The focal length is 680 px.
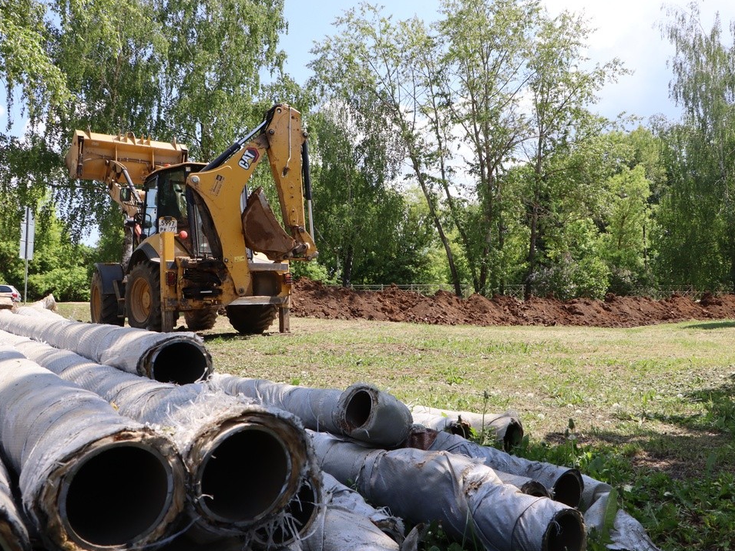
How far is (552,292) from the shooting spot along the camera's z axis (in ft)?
93.1

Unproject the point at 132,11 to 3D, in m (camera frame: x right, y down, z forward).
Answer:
(-7.04, -7.90, 20.24)

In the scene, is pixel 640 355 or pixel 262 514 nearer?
pixel 262 514

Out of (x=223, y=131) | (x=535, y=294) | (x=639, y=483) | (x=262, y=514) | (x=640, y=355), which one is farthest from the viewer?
(x=535, y=294)

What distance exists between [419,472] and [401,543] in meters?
0.51

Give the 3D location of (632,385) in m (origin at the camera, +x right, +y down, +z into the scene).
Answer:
(3.25, 1.35, 8.29)

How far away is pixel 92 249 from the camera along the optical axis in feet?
113

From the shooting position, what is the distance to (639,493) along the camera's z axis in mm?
4339

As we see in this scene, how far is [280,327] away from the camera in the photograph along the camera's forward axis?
1380 cm

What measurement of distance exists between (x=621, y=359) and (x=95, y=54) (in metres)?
19.2

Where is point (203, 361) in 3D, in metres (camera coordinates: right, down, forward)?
(-1.23, 0.64, 5.06)

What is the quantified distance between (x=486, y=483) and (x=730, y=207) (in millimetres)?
36581

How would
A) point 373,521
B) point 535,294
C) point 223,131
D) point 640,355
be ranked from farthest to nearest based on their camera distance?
point 535,294, point 223,131, point 640,355, point 373,521

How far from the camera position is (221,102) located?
77.2ft

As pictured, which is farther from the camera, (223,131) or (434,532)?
(223,131)

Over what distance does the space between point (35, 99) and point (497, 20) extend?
668 inches

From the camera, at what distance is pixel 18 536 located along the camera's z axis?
223 centimetres

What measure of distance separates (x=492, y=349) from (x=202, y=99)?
52.7 ft

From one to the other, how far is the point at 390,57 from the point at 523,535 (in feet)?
90.4

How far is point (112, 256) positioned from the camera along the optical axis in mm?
24901

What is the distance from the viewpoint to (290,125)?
12.4m

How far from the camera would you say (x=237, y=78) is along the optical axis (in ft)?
80.7

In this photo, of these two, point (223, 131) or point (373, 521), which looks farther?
point (223, 131)
